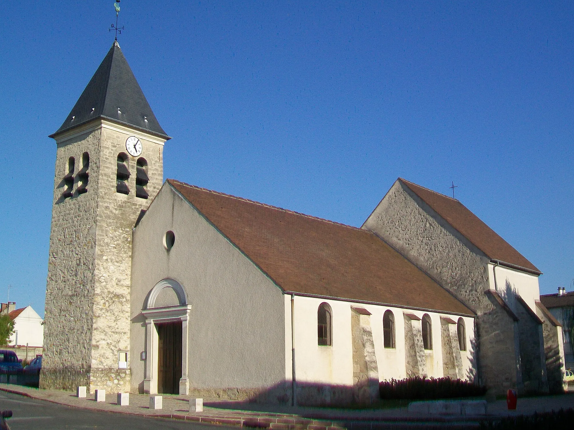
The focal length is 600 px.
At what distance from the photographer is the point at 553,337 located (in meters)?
30.6

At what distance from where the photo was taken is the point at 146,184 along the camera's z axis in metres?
25.1

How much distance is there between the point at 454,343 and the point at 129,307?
13972mm

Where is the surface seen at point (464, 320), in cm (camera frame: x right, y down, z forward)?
(826, 492, 2767)

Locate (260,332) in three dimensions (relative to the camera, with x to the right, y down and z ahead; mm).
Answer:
(-838, 3727, 18898)

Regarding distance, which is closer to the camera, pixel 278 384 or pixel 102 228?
pixel 278 384

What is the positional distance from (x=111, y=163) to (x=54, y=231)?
3968 mm

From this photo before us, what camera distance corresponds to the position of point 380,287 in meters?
24.2

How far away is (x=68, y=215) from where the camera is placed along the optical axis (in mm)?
24312

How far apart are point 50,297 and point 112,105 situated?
324 inches

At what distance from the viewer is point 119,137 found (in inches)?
957

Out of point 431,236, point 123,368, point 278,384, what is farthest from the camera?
point 431,236

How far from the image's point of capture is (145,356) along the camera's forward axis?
22493mm

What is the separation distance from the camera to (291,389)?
18.2m

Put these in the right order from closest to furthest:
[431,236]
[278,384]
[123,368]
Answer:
[278,384], [123,368], [431,236]

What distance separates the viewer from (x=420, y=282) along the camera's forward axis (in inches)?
1116

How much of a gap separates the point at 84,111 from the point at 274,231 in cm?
937

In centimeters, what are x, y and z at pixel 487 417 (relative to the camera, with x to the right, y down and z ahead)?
(513, 517, 1519)

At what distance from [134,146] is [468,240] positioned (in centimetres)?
1640

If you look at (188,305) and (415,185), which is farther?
(415,185)

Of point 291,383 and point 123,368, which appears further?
point 123,368

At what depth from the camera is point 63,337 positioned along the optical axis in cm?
2319

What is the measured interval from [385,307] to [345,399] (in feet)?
14.3
